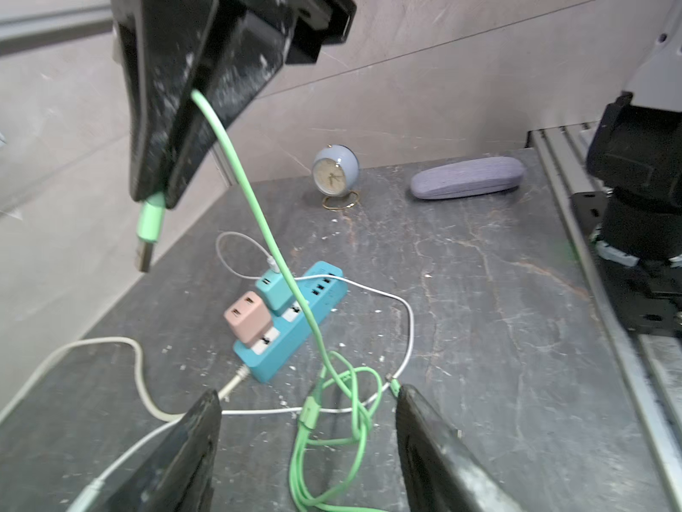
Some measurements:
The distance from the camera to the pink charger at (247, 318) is 309mm.
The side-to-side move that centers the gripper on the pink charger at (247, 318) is 65mm left.
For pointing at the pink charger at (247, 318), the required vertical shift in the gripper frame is down.
